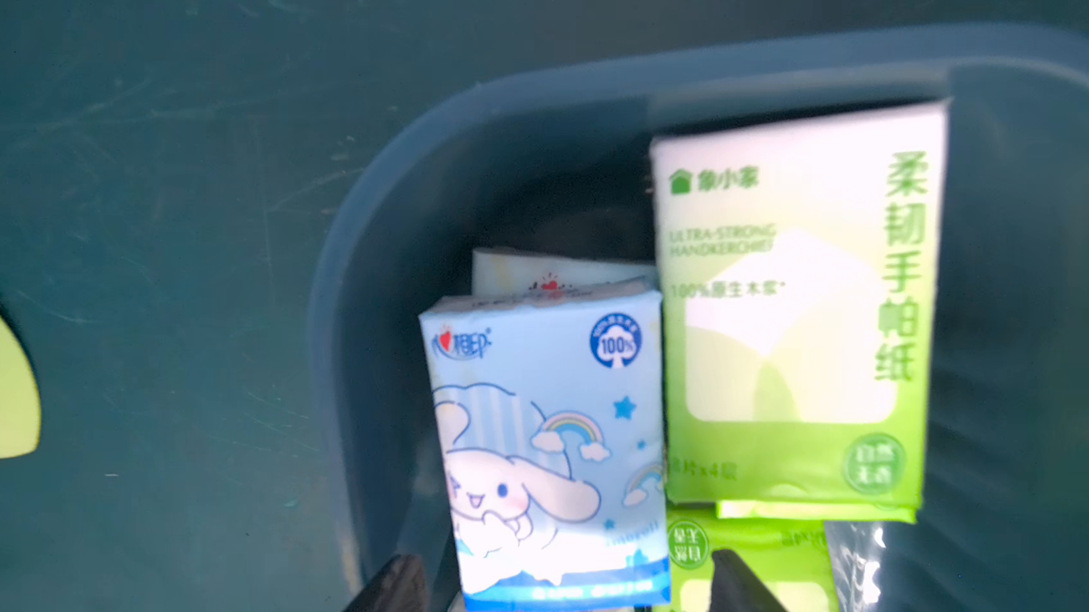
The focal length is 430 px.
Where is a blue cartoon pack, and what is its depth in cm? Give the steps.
Position in the image: (543, 363)
Opposite edges: (443, 461), (663, 441)
Size in pixels = √((663 - 443)² + (461 - 441)²) = 221 px
Real size ≈ 5.2 cm
Depth = focal length × real size / size in pixels = 430 × 5.2 / 221 = 10.1 cm
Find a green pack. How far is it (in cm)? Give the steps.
Position in the image: (796, 208)
Opposite edges: (799, 120), (799, 518)
Size in pixels = 518 - 120 = 398 px
Real size ≈ 7.5 cm
Depth = focal length × real size / size in pixels = 430 × 7.5 / 398 = 8.1 cm
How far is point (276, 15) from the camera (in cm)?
13.8
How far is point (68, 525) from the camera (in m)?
0.184
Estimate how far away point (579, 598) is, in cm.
10.7
